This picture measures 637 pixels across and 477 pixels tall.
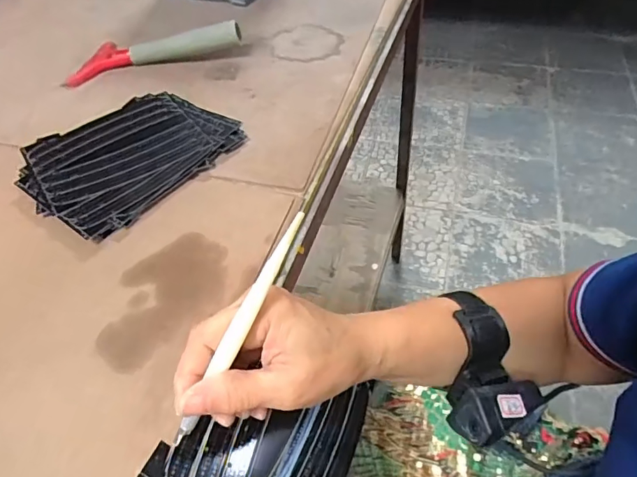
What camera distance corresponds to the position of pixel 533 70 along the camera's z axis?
1737 millimetres

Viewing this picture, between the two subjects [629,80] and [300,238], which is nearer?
[300,238]

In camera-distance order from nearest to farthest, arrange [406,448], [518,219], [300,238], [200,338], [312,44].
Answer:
[200,338], [300,238], [406,448], [312,44], [518,219]

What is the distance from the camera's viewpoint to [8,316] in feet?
1.164

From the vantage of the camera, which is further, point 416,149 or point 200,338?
point 416,149

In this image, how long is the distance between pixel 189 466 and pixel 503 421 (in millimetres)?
195

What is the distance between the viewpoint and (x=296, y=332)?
25.4 centimetres

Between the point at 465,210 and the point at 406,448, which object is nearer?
the point at 406,448

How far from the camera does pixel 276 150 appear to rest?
0.475 meters

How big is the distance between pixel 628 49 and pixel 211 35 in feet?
5.792

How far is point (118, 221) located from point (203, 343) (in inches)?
8.22

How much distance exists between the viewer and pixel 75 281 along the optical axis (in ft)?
1.228

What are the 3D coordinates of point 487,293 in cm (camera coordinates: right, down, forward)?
(12.8, 4.2, 36.2)

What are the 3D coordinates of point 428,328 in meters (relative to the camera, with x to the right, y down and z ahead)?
(0.073, 0.060, 0.319)

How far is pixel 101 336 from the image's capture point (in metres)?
0.340

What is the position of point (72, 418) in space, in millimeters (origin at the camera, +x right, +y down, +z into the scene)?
(-154, 113, 300)

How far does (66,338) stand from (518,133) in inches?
59.63

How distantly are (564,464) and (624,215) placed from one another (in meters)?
1.102

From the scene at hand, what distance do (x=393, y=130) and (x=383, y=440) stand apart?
1.288 meters

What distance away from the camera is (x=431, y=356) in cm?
31.3

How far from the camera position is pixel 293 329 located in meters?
0.253

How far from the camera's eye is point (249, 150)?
0.476 metres

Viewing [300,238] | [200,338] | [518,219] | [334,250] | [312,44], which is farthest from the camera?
[518,219]
